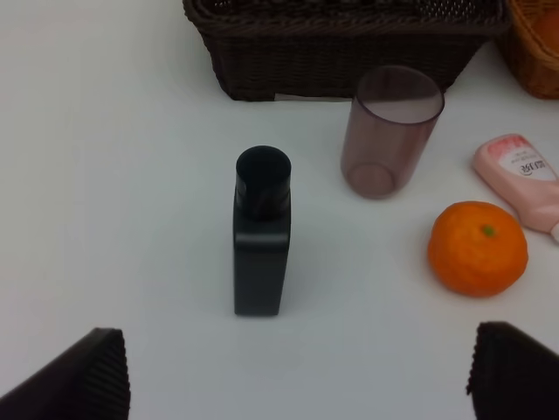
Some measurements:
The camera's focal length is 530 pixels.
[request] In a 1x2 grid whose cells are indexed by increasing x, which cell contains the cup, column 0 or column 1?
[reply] column 1
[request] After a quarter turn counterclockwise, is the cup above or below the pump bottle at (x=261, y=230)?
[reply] above
